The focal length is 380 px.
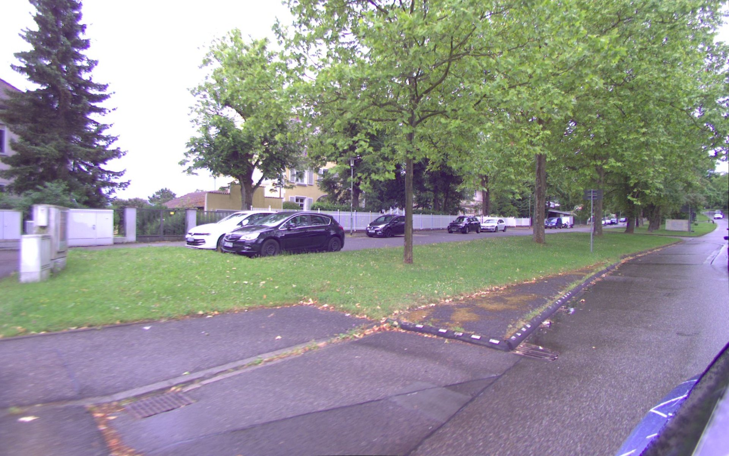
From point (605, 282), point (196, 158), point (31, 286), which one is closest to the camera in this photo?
point (31, 286)

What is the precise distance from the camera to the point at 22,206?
14.4m

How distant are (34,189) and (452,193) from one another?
44850mm

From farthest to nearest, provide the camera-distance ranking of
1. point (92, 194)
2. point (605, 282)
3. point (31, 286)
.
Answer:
1. point (92, 194)
2. point (605, 282)
3. point (31, 286)

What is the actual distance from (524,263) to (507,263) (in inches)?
28.1

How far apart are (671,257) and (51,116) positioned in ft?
95.5

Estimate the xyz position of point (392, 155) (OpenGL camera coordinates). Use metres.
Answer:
(0.79, 1.57, -9.05)

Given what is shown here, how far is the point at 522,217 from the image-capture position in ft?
204

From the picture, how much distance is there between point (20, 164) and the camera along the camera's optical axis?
17367mm

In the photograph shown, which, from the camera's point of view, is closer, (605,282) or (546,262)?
(605,282)

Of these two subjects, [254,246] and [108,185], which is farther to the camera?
[108,185]

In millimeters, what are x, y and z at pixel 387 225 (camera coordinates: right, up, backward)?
(1869, -117, -24825)

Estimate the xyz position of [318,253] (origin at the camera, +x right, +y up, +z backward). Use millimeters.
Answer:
(-1269, -890, -11698)

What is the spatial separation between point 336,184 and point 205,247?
76.2 ft

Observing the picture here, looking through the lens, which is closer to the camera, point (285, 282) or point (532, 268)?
point (285, 282)

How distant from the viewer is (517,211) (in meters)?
54.6

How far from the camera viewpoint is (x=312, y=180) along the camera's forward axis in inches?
1533

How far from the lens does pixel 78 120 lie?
17.6 m

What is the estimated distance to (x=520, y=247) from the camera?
1664 cm

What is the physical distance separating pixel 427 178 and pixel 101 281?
40245 millimetres

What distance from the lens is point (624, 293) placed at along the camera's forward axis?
27.2 feet

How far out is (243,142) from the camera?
21.5m

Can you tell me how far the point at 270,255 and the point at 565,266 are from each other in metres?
9.18
